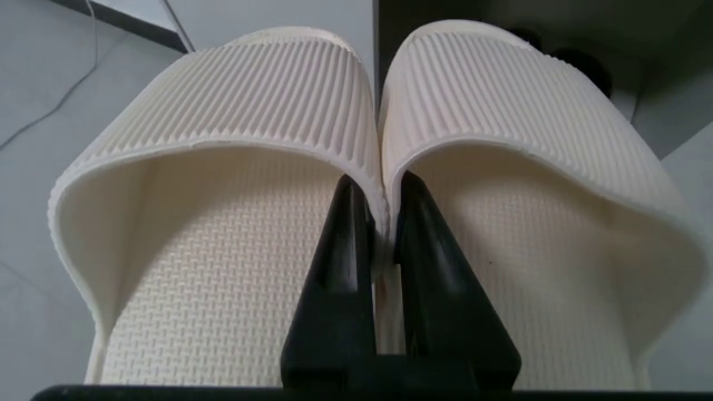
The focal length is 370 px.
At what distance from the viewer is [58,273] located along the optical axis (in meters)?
0.827
